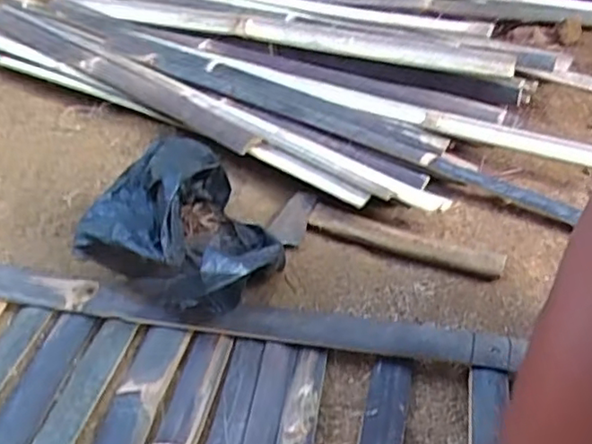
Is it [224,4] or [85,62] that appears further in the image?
[224,4]

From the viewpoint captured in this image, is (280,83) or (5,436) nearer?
(5,436)

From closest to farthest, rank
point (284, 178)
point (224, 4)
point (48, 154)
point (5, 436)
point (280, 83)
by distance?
point (5, 436) < point (284, 178) < point (48, 154) < point (280, 83) < point (224, 4)

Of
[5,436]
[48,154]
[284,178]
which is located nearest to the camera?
[5,436]

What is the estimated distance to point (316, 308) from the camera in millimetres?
647

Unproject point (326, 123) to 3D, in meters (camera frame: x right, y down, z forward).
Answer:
(0.048, -0.143, 0.896)

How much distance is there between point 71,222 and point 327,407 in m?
0.392

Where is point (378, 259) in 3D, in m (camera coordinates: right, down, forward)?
(0.099, 0.044, 0.711)

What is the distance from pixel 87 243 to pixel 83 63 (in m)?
0.492

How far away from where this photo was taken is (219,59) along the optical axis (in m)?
1.035

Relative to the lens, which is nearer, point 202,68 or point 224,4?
point 202,68

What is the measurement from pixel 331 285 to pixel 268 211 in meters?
0.145

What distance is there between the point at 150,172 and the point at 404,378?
1.039 ft

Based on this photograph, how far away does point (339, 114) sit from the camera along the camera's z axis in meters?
0.919

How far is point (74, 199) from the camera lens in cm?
79.3

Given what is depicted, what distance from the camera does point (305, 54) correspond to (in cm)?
103.4

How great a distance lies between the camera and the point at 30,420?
57.3 centimetres

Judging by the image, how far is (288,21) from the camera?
1079 mm

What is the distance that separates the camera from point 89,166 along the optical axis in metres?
0.844

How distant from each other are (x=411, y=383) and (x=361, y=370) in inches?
2.00

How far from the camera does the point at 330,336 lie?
1.956 feet

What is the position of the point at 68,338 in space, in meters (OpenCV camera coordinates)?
(-0.223, 0.116, 0.632)

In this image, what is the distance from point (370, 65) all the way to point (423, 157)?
0.760ft
